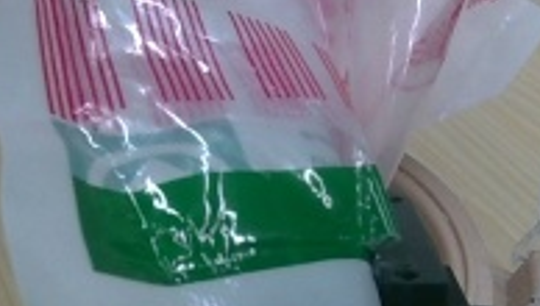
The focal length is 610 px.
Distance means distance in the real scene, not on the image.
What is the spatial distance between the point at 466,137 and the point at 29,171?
0.26 meters

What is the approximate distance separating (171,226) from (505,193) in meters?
0.24

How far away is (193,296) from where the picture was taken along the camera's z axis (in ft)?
0.23

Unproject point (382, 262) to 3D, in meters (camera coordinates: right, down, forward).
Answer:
(0.016, 0.015, 0.082)

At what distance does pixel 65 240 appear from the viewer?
0.07 metres

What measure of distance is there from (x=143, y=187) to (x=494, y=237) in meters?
0.22

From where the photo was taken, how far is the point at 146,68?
81mm

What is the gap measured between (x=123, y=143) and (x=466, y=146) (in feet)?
0.82

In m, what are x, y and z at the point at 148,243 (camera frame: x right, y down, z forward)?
(-0.015, 0.011, 0.073)

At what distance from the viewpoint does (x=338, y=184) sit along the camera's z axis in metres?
0.08

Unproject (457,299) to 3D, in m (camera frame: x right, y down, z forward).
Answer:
(0.026, 0.020, 0.082)

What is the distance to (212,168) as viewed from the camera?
77 mm

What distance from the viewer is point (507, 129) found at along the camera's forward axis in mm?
311

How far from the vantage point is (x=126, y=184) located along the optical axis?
0.248 feet

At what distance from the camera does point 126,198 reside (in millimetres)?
75

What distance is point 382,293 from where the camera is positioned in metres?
0.08

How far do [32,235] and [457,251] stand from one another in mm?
91

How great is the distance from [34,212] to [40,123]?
0.01 meters
